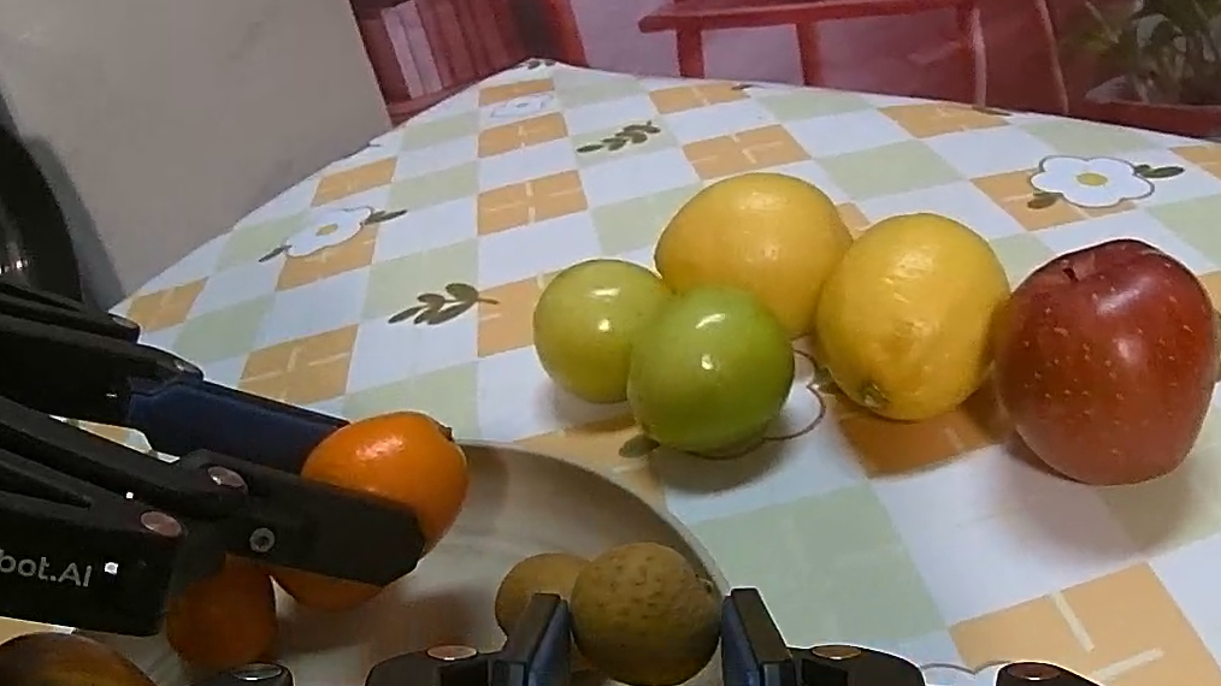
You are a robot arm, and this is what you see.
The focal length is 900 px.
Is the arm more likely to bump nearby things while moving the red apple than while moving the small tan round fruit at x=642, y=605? Yes
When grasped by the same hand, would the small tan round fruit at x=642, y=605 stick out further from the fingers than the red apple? No
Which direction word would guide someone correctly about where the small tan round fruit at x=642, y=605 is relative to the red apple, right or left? Left
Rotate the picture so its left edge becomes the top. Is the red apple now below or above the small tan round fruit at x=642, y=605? Below
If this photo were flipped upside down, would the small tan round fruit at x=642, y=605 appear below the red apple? No
